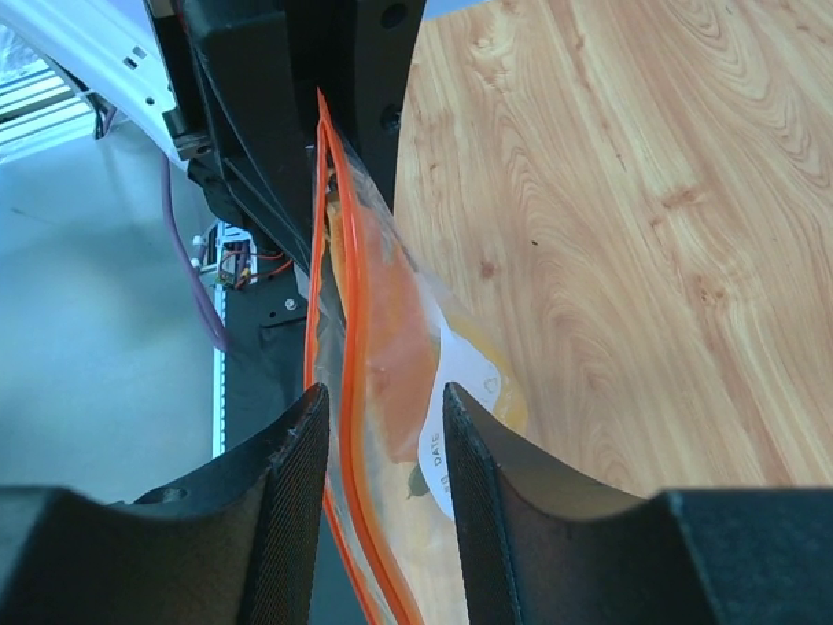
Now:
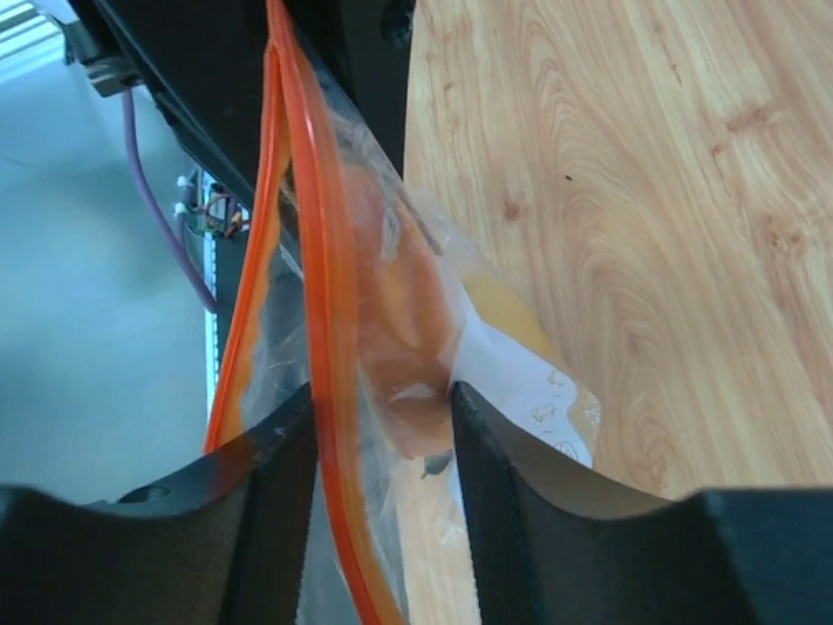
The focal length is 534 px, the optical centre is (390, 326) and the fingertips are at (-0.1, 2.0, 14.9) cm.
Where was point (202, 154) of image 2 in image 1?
[251, 204]
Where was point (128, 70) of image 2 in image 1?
[205, 142]
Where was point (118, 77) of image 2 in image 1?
[196, 147]
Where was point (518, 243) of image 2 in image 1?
[492, 297]
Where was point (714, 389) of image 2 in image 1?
[659, 420]
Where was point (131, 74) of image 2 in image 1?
[204, 145]
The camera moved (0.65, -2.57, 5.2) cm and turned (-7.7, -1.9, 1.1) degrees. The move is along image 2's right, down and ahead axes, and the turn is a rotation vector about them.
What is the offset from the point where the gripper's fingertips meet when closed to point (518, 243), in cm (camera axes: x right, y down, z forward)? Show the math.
In image 1: (492, 297)
Lens distortion: small
Corrected for the turn = (492, 297) rotated by (7.7, 1.9, -1.1) degrees = (511, 221)
Disparity in y = 221 − 243 = -22 px
Pixels from centre = 221 − 326 = -105 px
Depth = (focal length × move down − pixels from centre × move ahead) / disparity = (534 × (-2.57) − (-105) × 5.2) / (-22) = (-1372.38 − (-546)) / (-22) = -826.38 / (-22) = 37.6 cm
Right of the camera = (x − centre x) × depth / focal length = (518 − 390) × 37.6 / 534 = 9.0 cm
Down from the camera = (y − centre y) × depth / focal length = (243 − 326) × 37.6 / 534 = -5.8 cm
From the fingertips = (right, down, depth) − fingertips = (9.0, -5.8, 37.6) − (-0.1, 2.0, 14.9) = (9.1, -7.8, 22.7) cm
If I closed now, would that point be between the fingertips? no
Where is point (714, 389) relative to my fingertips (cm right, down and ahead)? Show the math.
In image 1: (659, 420)
Lens distortion: small
Corrected for the turn = (659, 420) rotated by (7.7, 1.9, -1.1) degrees = (679, 343)
Disparity in y = 343 − 389 = -46 px
Pixels from centre = 343 − 326 = 17 px
Depth = (focal length × move down − pixels from centre × move ahead) / disparity = (534 × (-2.57) − 17 × 5.2) / (-46) = (-1372.38 − 88.4) / (-46) = -1460.78 / (-46) = 31.8 cm
Right of the camera ≈ 19.6 cm
Down from the camera ≈ 3.8 cm
From the fingertips = (right, down, depth) − fingertips = (19.6, 3.8, 31.8) − (-0.1, 2.0, 14.9) = (19.7, 1.8, 16.9) cm
If I closed now, would that point be between the fingertips? no
